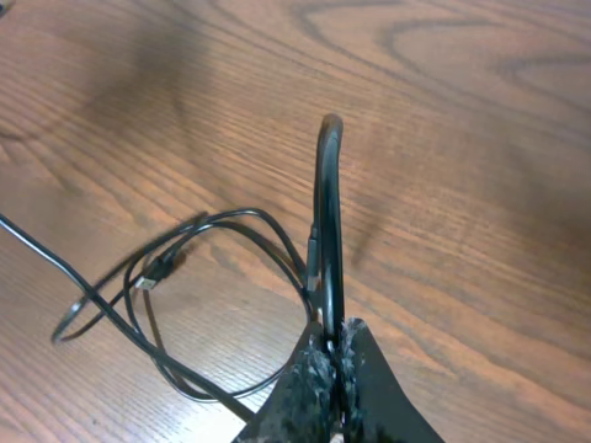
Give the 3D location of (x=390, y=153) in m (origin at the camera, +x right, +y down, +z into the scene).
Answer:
(0.078, -0.056, 0.320)

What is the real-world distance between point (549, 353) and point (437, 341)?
2.87 inches

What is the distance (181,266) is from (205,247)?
2.4cm

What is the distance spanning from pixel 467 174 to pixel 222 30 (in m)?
0.275

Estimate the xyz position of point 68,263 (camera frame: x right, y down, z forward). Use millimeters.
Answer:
(-196, 37, 362)

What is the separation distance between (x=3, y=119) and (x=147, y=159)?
0.594 ft

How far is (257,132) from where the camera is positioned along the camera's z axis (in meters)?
0.355

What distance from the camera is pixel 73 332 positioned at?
34.2cm

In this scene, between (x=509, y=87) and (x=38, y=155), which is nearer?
(x=509, y=87)

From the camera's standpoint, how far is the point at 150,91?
398mm

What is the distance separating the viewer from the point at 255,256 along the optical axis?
0.323 meters

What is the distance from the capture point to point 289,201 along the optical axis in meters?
0.329

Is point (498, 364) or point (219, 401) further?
point (219, 401)

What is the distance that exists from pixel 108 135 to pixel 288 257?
0.717 feet

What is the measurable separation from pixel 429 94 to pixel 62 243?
34.5 centimetres

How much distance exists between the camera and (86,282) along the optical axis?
35.2 centimetres

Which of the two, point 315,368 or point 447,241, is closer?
point 315,368

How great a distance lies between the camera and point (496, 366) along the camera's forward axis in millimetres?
258

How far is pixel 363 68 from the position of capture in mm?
349

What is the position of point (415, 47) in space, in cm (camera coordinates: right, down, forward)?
(10.6, -15.4, 34.3)

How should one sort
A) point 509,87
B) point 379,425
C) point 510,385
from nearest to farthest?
point 379,425 < point 510,385 < point 509,87

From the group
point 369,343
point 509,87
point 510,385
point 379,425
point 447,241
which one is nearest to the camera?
point 379,425

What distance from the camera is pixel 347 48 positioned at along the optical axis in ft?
1.177
